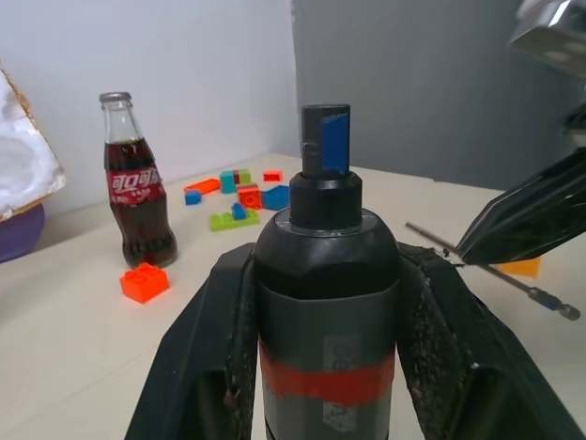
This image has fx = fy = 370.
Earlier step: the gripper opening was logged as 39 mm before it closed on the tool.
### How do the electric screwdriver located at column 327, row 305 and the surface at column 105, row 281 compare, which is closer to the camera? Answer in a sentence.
Of the electric screwdriver located at column 327, row 305 and the surface at column 105, row 281, the shallower in depth is the electric screwdriver located at column 327, row 305.

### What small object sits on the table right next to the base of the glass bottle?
A bright orange-red toy brick sits next to the base of the bottle.

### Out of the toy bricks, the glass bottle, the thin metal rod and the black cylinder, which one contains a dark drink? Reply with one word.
Bottle

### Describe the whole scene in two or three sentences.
A black gripper holds a dark cylindrical tool with a red band above a pale table. Behind it are a glass bottle of cola and a scatter of colourful toy bricks, with a thin metal rod lying to the right. Part of another dark mechanical device reaches in from the right edge, and a white and grey wall stands at the back.

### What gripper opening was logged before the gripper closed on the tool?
39 mm

